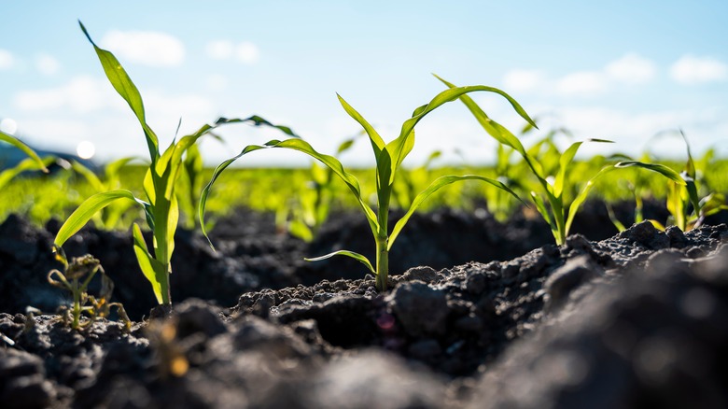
Input: Roughly how long would you say the corn leaf blade at 125,91 is? Answer in a sentence.
Output: It's about 4.7 in long.
Input: depth of the green leaf at 301,148
Tell me briefly.
Output: 24.6 in, roughly.
Input: How far is the corn leaf blade at 125,91 from the sunlit leaf at 90,212? Tell me briefly.
Output: 4.1 in
Input: Teleop here, how wide is the sunlit leaf at 90,212 so I can set the jaws? Answer in a sentence.
Output: I'd say 0.5 in.
Input: Tell me the width of the plant stem at 382,262 in the real world. Tell me briefly.
Output: Somewhere near 0.3 in.
Input: Distance from the green leaf at 301,148 to the plant stem at 382,262? Answer in a sentence.
Output: I'd say 4.3 in.
